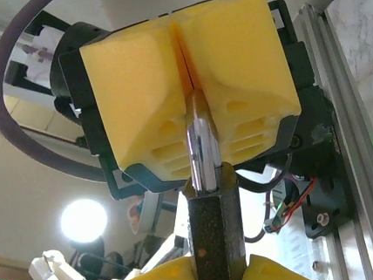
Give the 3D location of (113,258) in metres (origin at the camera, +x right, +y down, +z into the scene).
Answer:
(-0.376, 0.613, 1.816)

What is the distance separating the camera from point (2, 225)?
2.901m

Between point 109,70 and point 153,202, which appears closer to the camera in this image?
point 109,70

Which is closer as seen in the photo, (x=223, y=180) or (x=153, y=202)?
(x=223, y=180)

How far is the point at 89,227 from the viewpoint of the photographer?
4.165 feet

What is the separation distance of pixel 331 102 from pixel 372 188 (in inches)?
5.53

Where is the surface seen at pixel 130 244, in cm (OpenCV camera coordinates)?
(-46.2, 86.9, 288.9)

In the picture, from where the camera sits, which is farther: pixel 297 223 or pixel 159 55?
pixel 297 223

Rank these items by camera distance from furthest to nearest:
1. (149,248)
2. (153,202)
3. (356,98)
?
(149,248), (153,202), (356,98)

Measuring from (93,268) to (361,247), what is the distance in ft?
4.961

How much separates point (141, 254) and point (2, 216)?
47.99 inches

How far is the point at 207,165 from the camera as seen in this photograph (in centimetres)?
7.4

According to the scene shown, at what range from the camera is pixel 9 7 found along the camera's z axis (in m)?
0.663

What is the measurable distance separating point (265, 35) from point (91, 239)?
130.0 centimetres

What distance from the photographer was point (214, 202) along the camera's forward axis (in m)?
0.072

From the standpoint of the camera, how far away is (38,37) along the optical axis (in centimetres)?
43.9

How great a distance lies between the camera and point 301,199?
0.387 m

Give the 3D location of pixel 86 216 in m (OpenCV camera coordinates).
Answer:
(-0.361, 0.279, 1.279)

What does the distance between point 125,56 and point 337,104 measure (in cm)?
39.2

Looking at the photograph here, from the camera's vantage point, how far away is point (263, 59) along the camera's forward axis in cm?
7.0

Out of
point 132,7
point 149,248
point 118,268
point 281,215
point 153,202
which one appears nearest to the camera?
point 132,7

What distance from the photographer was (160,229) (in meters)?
2.482

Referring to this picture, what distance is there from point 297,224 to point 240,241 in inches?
14.32
